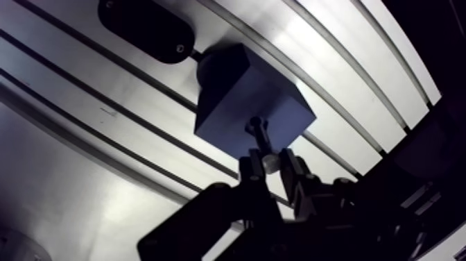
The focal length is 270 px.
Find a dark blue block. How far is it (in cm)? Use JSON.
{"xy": [246, 91], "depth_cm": 20.0}
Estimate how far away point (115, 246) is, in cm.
41.9
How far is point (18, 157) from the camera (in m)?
0.303
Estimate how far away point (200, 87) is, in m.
0.272
